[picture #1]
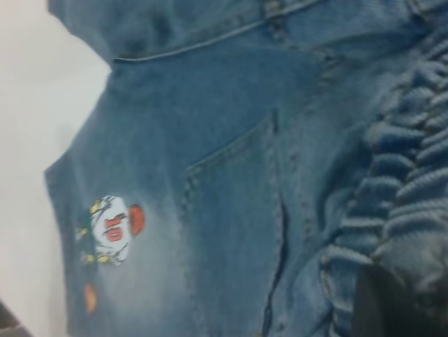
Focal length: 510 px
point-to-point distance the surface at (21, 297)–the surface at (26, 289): 1.0 inches.
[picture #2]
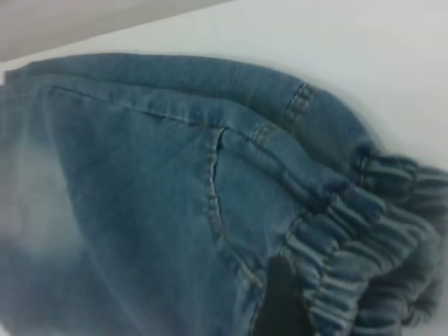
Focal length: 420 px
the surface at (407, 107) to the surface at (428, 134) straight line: 0.7 inches.
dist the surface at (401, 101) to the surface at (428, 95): 0.5 inches.
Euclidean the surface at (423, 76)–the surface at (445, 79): 0.4 inches.
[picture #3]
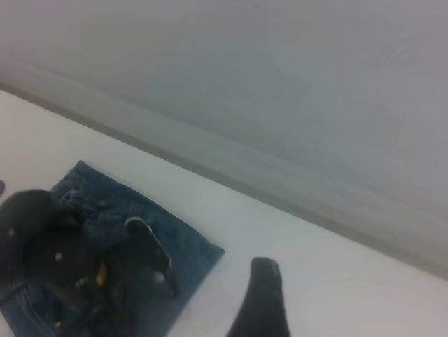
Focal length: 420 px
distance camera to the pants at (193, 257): 25.5 inches.
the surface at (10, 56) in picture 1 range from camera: 25.8 inches.
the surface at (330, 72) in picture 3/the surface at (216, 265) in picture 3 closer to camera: The surface at (330, 72) in picture 3.
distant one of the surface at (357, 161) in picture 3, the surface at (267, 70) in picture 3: The surface at (357, 161) in picture 3.
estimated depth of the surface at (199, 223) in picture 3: 27.2 inches.
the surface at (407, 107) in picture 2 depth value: 9.0 inches.
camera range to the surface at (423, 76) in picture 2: 8.9 inches.
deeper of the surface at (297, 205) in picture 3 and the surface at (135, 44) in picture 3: The surface at (297, 205) in picture 3.
